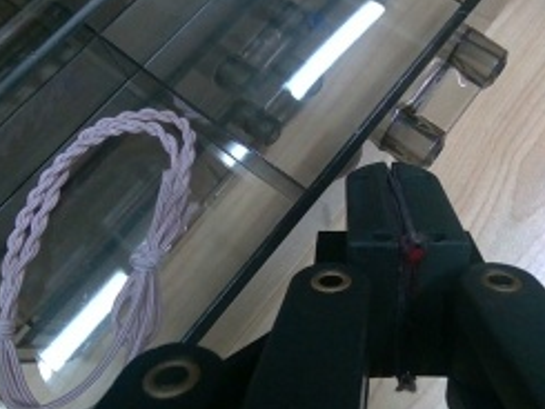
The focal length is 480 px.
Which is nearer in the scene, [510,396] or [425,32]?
[510,396]

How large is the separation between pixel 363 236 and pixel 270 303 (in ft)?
0.34

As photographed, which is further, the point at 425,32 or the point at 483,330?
the point at 425,32

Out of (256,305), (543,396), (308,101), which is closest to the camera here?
(543,396)

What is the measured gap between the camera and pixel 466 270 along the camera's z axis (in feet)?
0.25

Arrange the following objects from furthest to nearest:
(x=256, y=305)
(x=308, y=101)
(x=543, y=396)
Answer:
(x=308, y=101) → (x=256, y=305) → (x=543, y=396)

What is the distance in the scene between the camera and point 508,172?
0.589 ft

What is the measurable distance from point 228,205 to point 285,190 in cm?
2.3

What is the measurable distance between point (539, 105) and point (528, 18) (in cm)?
4.4

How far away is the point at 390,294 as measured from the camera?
80mm

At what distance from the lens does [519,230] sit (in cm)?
17.2

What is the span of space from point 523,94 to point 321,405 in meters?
0.18

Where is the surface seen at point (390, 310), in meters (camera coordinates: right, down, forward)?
(0.020, 0.018, 0.080)

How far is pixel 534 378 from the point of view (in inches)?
2.01

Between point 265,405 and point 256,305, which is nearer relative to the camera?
point 265,405

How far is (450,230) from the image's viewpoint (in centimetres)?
8.0

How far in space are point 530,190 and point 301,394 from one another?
0.521 feet

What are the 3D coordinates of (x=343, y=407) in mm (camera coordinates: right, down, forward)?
(8, 21, 51)

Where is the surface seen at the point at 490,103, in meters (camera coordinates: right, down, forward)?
(0.091, -0.042, 0.189)

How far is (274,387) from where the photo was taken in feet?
0.18

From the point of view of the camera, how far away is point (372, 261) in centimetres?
7.9

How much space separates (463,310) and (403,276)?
0.040 feet

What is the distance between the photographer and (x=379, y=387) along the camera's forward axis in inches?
6.50
